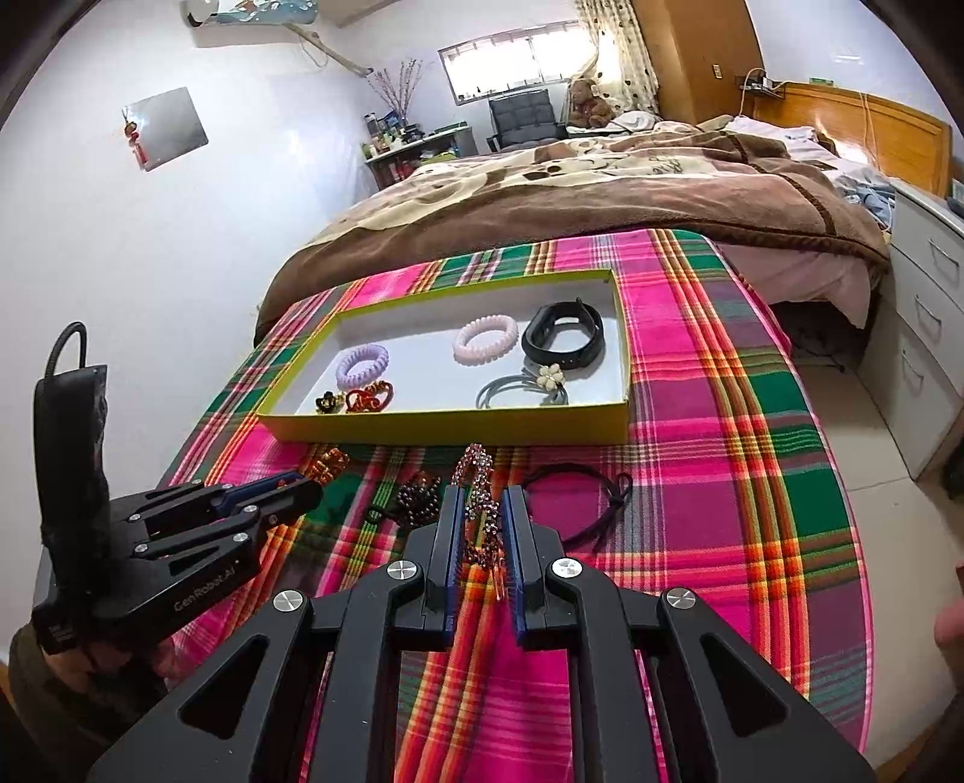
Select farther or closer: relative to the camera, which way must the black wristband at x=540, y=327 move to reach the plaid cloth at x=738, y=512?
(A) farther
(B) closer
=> (B)
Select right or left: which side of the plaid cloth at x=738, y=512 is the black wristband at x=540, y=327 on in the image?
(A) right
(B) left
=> (B)
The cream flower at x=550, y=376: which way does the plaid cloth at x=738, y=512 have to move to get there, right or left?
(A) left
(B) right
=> (A)
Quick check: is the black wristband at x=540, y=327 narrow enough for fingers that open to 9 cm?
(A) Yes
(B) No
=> (A)
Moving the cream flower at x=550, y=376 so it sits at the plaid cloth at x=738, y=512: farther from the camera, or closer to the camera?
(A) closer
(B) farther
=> (A)
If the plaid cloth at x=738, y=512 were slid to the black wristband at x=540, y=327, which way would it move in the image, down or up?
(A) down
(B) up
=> (B)
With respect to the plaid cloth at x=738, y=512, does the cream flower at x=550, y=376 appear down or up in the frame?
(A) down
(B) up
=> (B)
